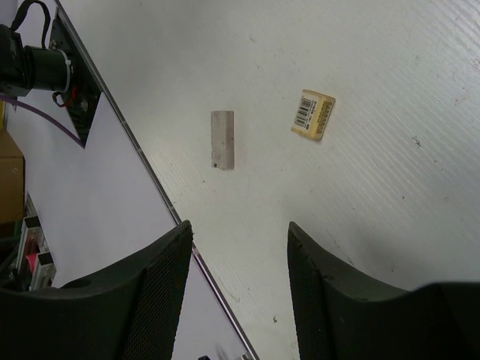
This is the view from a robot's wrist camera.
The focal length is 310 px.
Operator: Can you confirm the jaws are lined up with the beige barcoded eraser seen at [316, 106] to within 26 mm? Write 1 for yes and 0 for no.
Robot: 0
Operator: How far is the beige barcoded eraser seen at [316, 106] in front of your fingers, counting only the direction they point? (Unit: millimeters)
Robot: 108 mm
